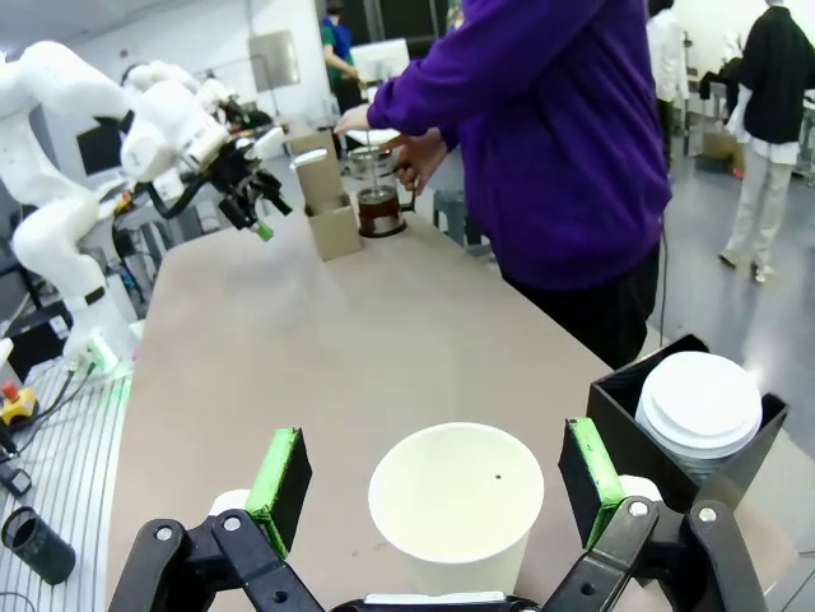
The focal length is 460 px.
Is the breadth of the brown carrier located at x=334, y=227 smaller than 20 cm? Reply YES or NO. YES
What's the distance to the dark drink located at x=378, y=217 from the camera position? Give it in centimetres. The dark drink located at x=378, y=217 sits about 91 cm away.
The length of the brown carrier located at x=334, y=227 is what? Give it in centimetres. Best guess, 24 cm.
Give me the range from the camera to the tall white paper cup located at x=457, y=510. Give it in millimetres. 251 mm, roughly.
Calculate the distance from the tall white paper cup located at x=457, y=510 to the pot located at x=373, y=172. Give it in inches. It comes to 29 in.
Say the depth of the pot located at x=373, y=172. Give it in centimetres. I'd say 86 cm.
